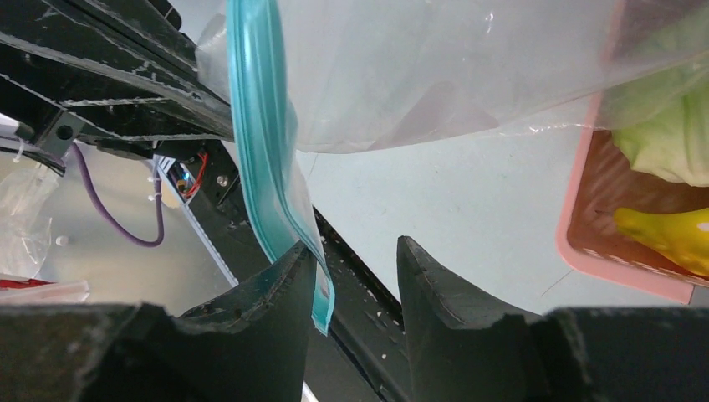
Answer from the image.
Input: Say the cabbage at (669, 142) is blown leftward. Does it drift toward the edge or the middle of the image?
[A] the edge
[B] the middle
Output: B
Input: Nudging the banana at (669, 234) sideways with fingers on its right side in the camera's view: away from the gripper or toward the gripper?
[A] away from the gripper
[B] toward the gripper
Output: B
